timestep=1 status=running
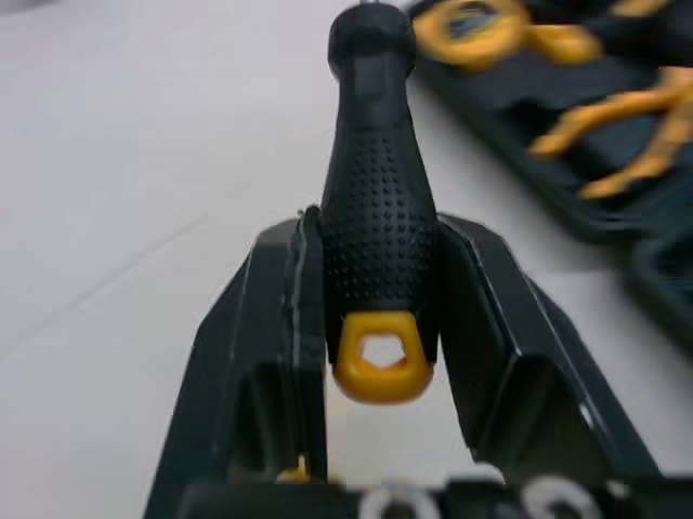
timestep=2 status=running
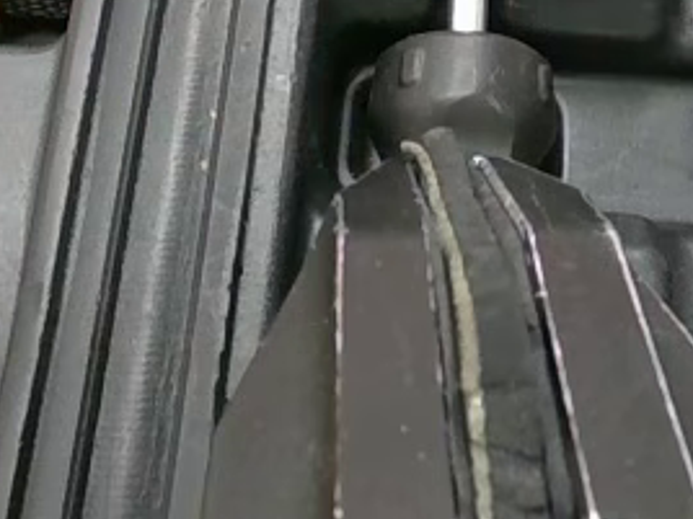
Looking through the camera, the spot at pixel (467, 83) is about 101 mm away.
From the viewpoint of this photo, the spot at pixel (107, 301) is 96 mm away.
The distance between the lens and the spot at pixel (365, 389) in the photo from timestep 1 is 75 mm.
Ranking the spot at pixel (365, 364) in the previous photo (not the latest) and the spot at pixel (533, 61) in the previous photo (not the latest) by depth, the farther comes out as the spot at pixel (533, 61) in the previous photo (not the latest).
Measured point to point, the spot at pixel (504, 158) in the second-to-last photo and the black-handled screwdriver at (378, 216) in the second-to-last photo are 201 mm apart.
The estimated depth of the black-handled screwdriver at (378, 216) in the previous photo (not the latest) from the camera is 80 mm.
